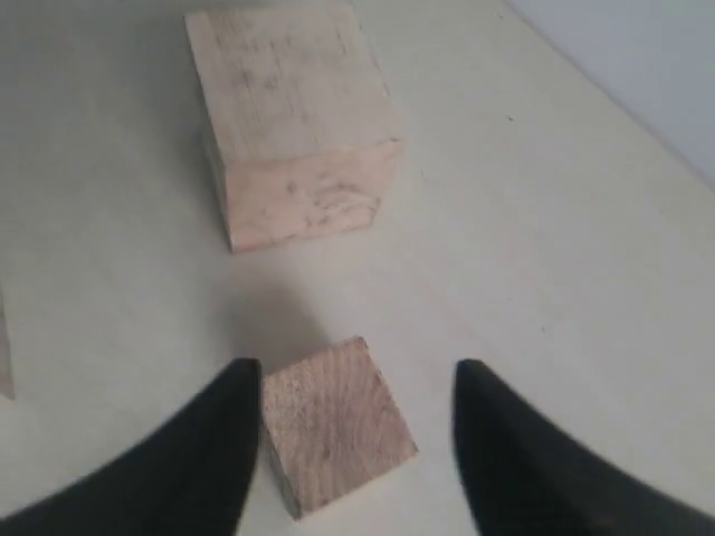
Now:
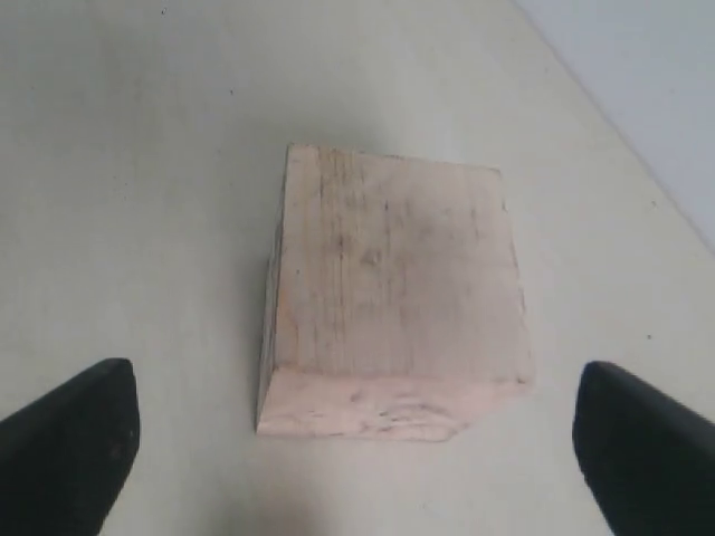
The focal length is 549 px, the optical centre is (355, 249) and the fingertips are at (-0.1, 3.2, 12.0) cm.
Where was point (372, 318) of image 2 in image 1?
[282, 124]
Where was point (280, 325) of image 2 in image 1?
[222, 142]
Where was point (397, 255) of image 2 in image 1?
[288, 77]
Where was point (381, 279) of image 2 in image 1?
[282, 96]
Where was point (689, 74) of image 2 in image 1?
out of view
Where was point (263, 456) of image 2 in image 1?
[244, 267]
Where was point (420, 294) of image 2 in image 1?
[313, 100]
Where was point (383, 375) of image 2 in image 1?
[301, 157]
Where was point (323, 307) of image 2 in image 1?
[245, 123]
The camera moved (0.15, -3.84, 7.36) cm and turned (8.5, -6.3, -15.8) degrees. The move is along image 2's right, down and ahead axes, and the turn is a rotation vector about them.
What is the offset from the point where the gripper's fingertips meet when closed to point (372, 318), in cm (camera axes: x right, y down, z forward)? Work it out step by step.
Same point in image 1: (282, 124)
Lens distortion: small
Without the rotation = (282, 124) rotated by (-8.5, 6.3, 15.8) degrees = (368, 201)
Parallax in y = 201 - 318 = -117 px
Pixels from centre = 201 - 249 = -48 px
Depth = (focal length × move down - pixels from centre × move ahead) / parallax = (549 × (-3.84) - (-48) × 7.36) / (-117) = (-2108.16 - (-353.28)) / (-117) = -1754.88 / (-117) = 15.0 cm
Right of the camera = (x - centre x) × depth / focal length = (372 - 355) × 15.0 / 549 = 0.5 cm
Down from the camera = (y - centre y) × depth / focal length = (318 - 249) × 15.0 / 549 = 1.9 cm
Offset = (right, down, depth) - fingertips = (0.5, 1.9, 15.0) - (-0.1, 3.2, 12.0) = (0.6, -1.3, 3.0) cm
Would the fingertips close on that exact spot? no
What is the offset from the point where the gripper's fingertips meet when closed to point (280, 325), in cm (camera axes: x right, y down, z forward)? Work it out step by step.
Same point in image 1: (222, 142)
Lens distortion: small
Without the rotation = (222, 142) rotated by (-8.5, 6.3, 15.8) degrees = (308, 202)
Parallax in y = 202 - 325 = -123 px
Pixels from centre = 202 - 249 = -47 px
Depth = (focal length × move down - pixels from centre × move ahead) / parallax = (549 × (-3.84) - (-47) × 7.36) / (-123) = (-2108.16 - (-345.92)) / (-123) = -1762.24 / (-123) = 14.3 cm
Right of the camera = (x - centre x) × depth / focal length = (280 - 355) × 14.3 / 549 = -2.0 cm
Down from the camera = (y - centre y) × depth / focal length = (325 - 249) × 14.3 / 549 = 2.0 cm
Offset = (right, down, depth) - fingertips = (-2.0, 2.0, 14.3) - (-0.1, 3.2, 12.0) = (-1.9, -1.2, 2.3) cm
Would the fingertips close on that exact spot? no
